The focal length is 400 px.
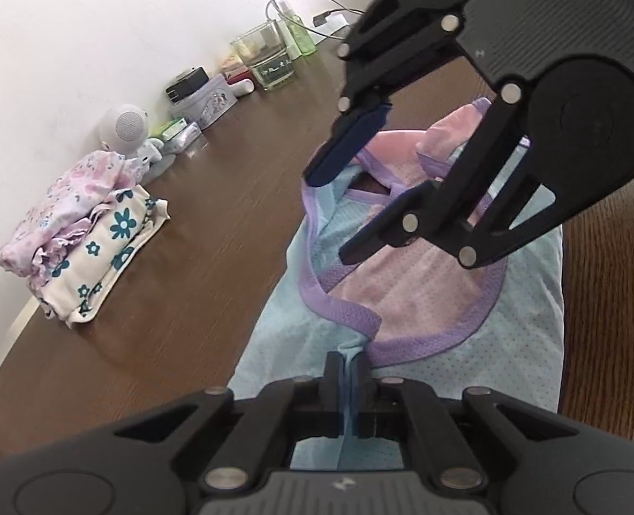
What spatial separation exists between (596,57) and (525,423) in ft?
0.35

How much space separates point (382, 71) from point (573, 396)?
0.15 metres

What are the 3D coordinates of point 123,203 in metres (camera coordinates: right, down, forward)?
(-0.209, -0.059, 0.392)

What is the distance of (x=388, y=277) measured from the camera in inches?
8.09

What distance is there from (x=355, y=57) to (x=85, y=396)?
12.02 inches

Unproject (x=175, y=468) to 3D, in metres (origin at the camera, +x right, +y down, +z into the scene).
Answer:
(-0.026, 0.037, 0.061)

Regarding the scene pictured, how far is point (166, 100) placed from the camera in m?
0.66

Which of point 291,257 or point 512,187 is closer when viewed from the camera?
point 512,187

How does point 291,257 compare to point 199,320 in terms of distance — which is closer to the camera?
point 291,257

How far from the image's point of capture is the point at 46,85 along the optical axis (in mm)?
478

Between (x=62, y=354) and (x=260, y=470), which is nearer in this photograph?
(x=260, y=470)

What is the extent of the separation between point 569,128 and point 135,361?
0.29 m

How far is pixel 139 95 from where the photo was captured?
2.024ft

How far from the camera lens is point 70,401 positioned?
0.899 ft

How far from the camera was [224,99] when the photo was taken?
668mm

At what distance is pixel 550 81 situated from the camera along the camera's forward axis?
0.328ft

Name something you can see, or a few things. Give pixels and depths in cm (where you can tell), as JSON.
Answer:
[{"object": "glass container", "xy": [268, 57]}, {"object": "brown wooden table", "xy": [217, 180], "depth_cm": 43.5}, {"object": "white round speaker", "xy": [127, 126], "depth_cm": 53.7}, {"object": "light blue mesh garment", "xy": [507, 356]}]

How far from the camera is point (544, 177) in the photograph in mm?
105
